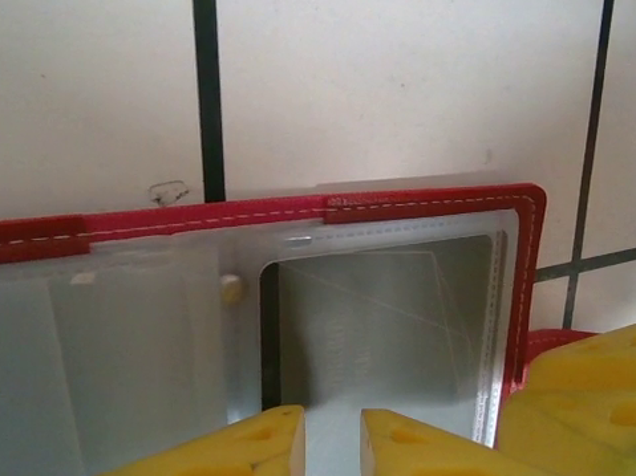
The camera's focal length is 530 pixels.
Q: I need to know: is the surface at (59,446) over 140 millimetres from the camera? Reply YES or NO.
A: NO.
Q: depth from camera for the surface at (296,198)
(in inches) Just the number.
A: 3.9
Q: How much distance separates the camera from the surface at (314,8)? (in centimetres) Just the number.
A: 9.3
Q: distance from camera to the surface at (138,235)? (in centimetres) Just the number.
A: 8.5
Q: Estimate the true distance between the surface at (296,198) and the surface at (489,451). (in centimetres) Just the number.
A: 5.4
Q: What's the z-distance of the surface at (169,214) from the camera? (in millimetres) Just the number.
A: 88
